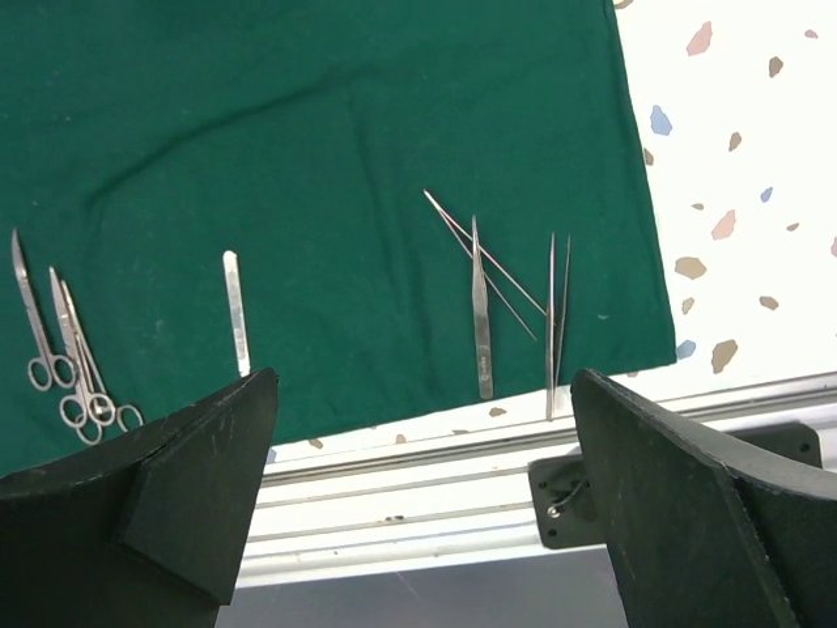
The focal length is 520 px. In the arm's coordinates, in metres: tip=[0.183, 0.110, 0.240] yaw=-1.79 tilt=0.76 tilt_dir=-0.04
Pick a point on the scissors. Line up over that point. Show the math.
Scissors: pixel (47, 363)
Where the gripper would land: (480, 305)
Offset right in the image ≈ -0.364 m
Offset up in the image ≈ -0.055 m
Image right, in the arm's axes = (cos(yaw), sin(yaw)) = (cos(-1.79), sin(-1.79)) = (-0.217, -0.976)
Image up, in the arm's axes = (-sin(yaw), cos(yaw)) = (0.976, -0.217)
Move = offset right * image right + offset up * image up = -0.364 * (-0.217, -0.976) + (-0.055) * (0.976, -0.217) = (0.025, 0.367) m
Goal = tip + move = (0.183, 0.110) + (0.025, 0.367) = (0.208, 0.477) m
Length of the move = sqrt(0.025^2 + 0.367^2) = 0.368 m
Lined up before the move (within 0.02 m)? 0.368 >= 0.02, so no
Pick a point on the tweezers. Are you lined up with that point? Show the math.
Tweezers: pixel (478, 281)
Where the gripper would land: (480, 305)
Offset right in the image ≈ -0.002 m
Offset up in the image ≈ 0.017 m
Image right, in the arm's axes = (cos(yaw), sin(yaw)) = (cos(-1.79), sin(-1.79)) = (-0.217, -0.976)
Image up, in the arm's axes = (-sin(yaw), cos(yaw)) = (0.976, -0.217)
Move = offset right * image right + offset up * image up = -0.002 * (-0.217, -0.976) + 0.017 * (0.976, -0.217) = (0.017, -0.002) m
Goal = tip + move = (0.183, 0.110) + (0.017, -0.002) = (0.200, 0.108) m
Length of the move = sqrt(0.017^2 + (-0.002)^2) = 0.017 m
Lined up (within 0.02 m)? 0.017 < 0.02, so yes
